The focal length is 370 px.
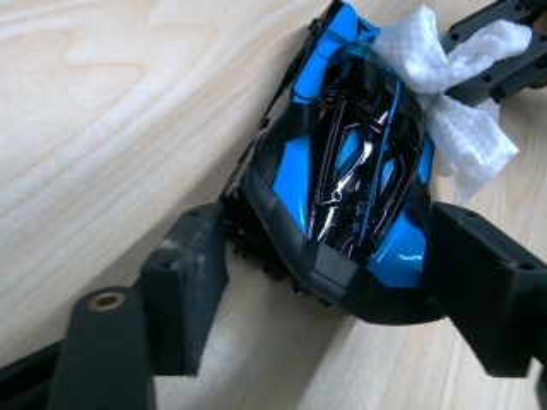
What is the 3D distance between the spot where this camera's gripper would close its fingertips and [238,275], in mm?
30

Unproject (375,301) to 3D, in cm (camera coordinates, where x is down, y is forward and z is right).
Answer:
(2.1, 8.0, 2.2)

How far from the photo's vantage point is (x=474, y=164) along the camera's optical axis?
13.7cm

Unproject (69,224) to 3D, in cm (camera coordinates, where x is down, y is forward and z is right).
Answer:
(0.5, 9.9, -5.3)

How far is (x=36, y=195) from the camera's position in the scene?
9.9cm

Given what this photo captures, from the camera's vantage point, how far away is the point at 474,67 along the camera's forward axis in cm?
12.6

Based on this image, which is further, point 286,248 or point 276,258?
point 276,258

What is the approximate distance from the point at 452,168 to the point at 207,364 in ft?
0.373

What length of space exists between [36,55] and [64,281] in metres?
0.071

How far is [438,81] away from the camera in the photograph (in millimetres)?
128

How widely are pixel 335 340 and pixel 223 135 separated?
0.079 metres

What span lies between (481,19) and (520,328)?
0.132m

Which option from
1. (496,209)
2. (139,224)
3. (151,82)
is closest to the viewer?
(139,224)

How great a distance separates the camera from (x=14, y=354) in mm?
84

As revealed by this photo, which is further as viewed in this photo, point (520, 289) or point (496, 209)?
point (496, 209)

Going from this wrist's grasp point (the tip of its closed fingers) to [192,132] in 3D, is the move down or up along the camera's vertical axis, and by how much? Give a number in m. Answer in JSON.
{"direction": "up", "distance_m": 0.032}

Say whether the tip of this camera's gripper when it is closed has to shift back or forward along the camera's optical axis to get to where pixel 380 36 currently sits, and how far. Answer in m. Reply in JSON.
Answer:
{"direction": "forward", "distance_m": 0.021}

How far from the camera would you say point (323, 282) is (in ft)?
0.245

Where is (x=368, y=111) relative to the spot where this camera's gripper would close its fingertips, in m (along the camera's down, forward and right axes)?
(-0.037, 0.002, 0.014)

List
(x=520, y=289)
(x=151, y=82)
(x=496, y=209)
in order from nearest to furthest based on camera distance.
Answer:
(x=520, y=289) < (x=151, y=82) < (x=496, y=209)

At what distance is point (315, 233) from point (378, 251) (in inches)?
0.96

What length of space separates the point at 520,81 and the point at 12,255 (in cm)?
17.8

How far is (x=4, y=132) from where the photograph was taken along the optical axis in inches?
4.03

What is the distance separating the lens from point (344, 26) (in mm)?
131

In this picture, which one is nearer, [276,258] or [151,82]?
[276,258]

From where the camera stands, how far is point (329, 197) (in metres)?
0.094

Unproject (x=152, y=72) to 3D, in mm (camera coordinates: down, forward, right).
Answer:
(-46, 131, -42)
